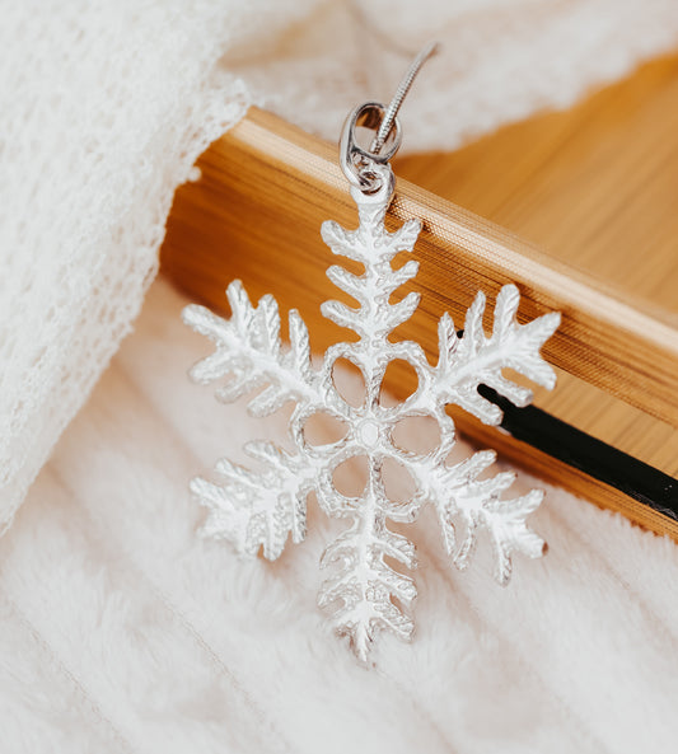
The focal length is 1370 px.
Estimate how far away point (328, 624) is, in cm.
11.8
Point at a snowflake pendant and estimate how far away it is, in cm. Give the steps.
Pixel: (370, 429)
Edges: (366, 658), (378, 165)
Size in pixels = √((378 - 366)² + (658 - 165)²) = 493 px
True size ≈ 4.1 cm
Depth = focal length · true size / size in pixels = 1370 · 4.1 / 493 = 11.4 cm
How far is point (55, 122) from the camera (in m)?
0.12
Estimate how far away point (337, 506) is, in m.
0.12
